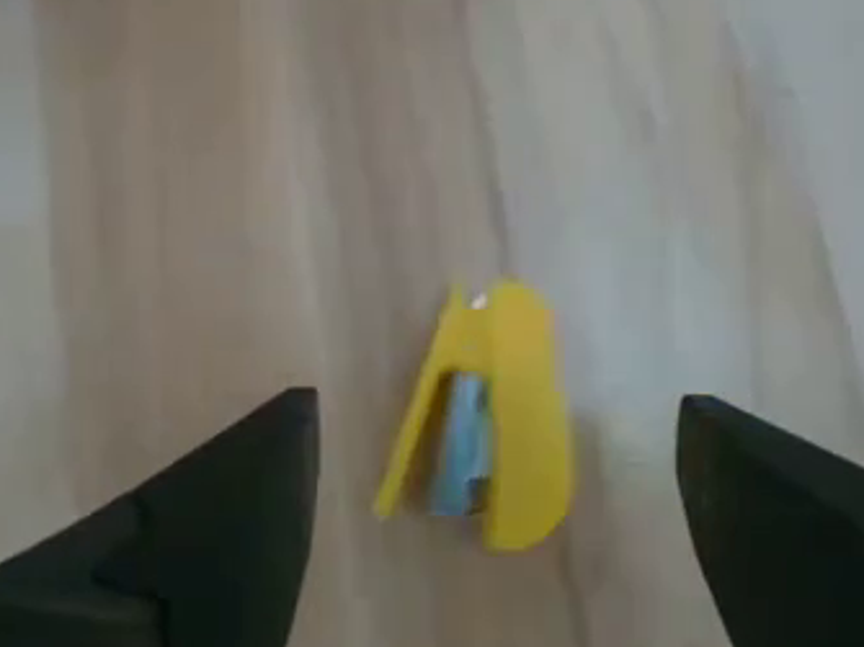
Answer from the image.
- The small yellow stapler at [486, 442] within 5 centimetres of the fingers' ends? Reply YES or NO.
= YES
